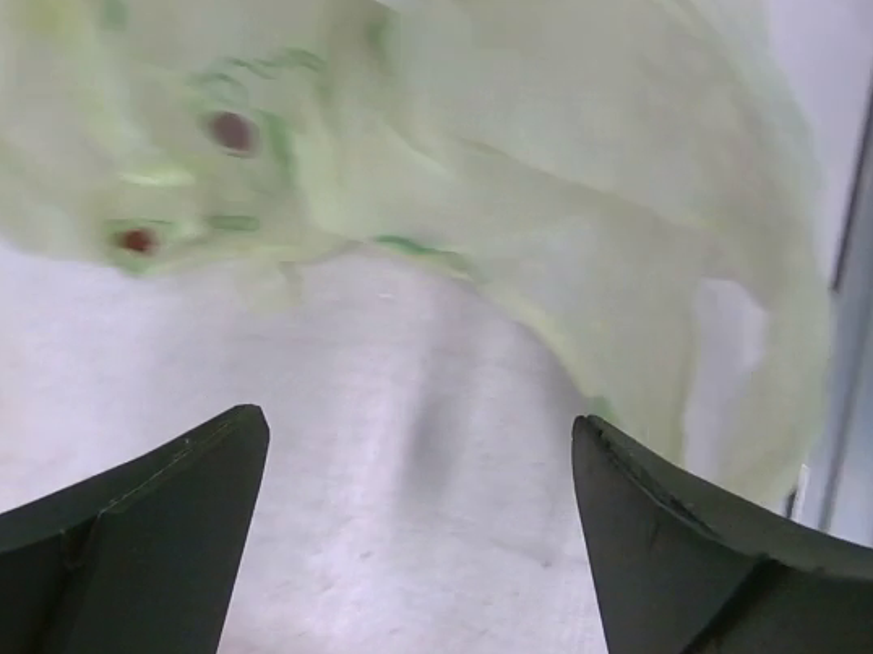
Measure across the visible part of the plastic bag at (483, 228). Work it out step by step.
Actual size ≈ 42.5 cm
Opposite edges: (0, 228), (808, 228)
Size in pixels = 808 - 0 = 808 px
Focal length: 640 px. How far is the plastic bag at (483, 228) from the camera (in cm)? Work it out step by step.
Depth = focal length * actual size / size in pixels = 640 * 42.5 / 808 = 33.7 cm
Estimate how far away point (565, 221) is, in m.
0.328
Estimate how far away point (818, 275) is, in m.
0.320
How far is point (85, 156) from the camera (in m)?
0.335
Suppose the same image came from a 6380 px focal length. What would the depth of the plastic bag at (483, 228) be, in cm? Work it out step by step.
Depth = focal length * actual size / size in pixels = 6380 * 42.5 / 808 = 335.6 cm
